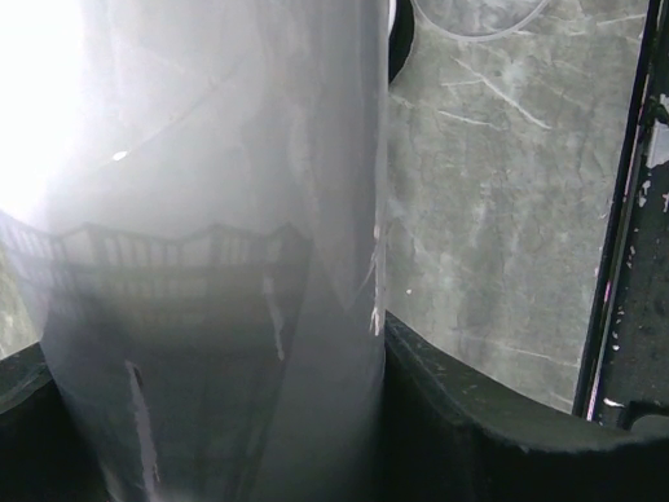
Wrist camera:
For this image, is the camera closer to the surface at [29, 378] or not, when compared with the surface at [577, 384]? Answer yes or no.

Yes

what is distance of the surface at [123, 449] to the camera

8.5cm

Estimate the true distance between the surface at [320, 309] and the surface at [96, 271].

3.1cm

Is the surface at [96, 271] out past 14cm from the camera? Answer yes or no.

No

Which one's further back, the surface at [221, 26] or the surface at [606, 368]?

The surface at [606, 368]

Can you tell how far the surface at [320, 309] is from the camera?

8.0cm

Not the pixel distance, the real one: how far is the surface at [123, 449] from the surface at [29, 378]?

2.0cm

